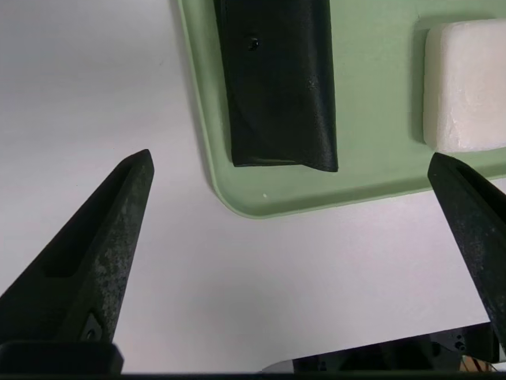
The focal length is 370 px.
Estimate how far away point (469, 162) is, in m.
0.29
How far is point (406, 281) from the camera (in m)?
0.31
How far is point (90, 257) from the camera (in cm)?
7.8
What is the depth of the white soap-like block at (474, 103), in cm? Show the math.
Actual span ≈ 8.4 cm
Endpoints: (473, 150), (478, 20)
Apparent span = sqrt((478 - 473)^2 + (150 - 20)^2) = 130 px
Depth = focal length * actual span / apparent span = 370 * 8.4 / 130 = 23.9 cm
